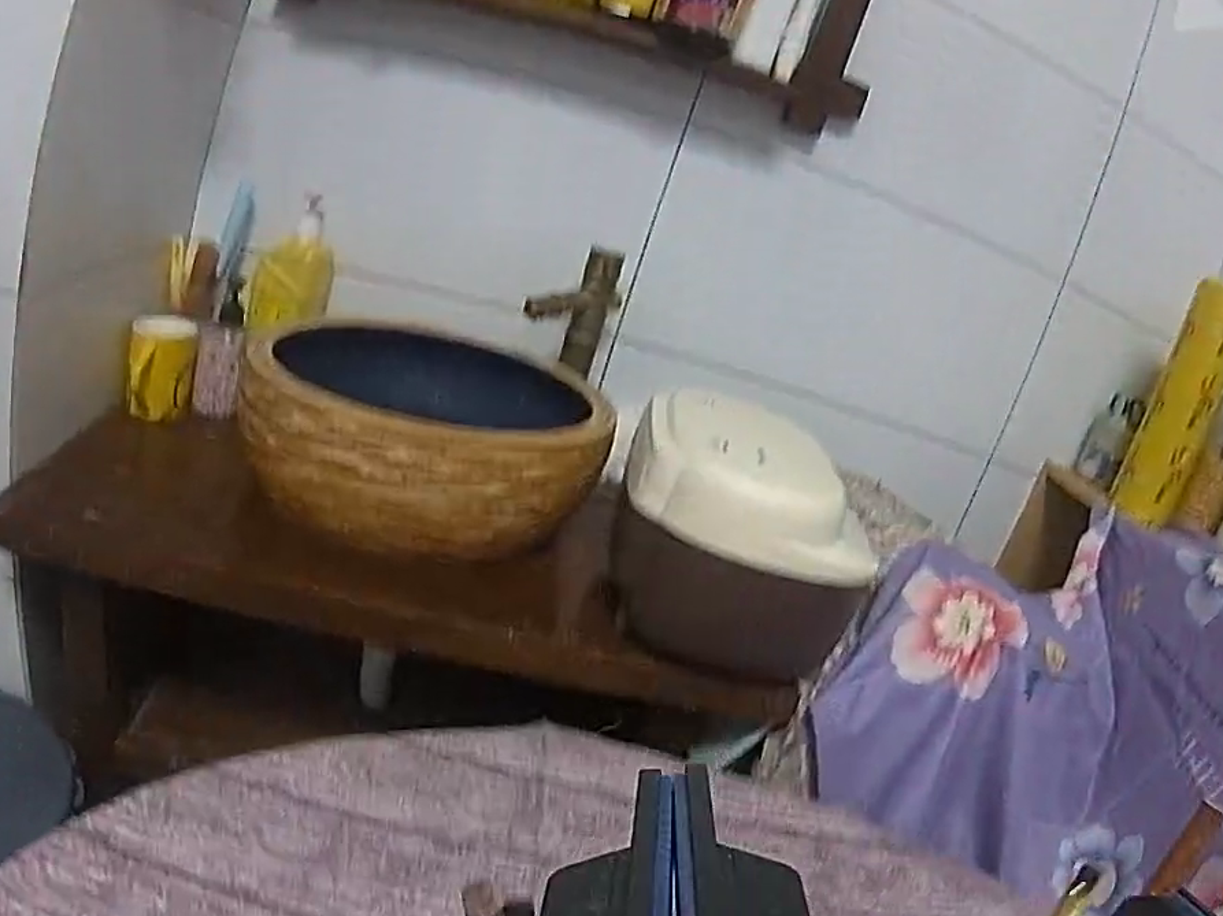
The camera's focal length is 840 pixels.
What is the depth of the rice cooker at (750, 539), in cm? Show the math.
Physical size ~ 22.4 cm
Opposite edges: (620, 507), (875, 571)
Apparent size = sqrt((875 - 620)**2 + (571 - 507)**2) = 263 px
Depth = focal length * physical size / apparent size = 840 * 22.4 / 263 = 71.5 cm
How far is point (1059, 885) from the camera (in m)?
0.857
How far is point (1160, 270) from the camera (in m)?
1.092
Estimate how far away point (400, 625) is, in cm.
66.9
